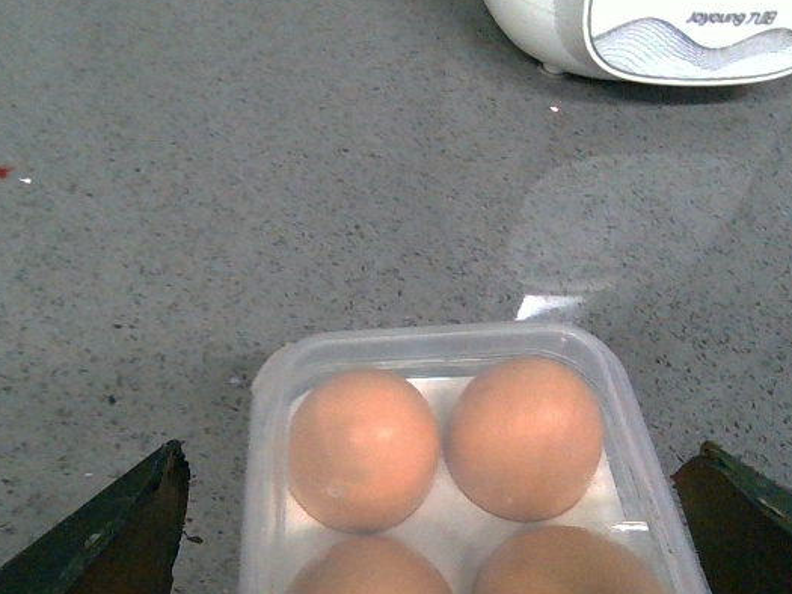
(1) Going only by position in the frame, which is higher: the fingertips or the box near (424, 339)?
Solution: the box near (424, 339)
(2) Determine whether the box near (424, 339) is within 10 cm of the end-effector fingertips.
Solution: yes
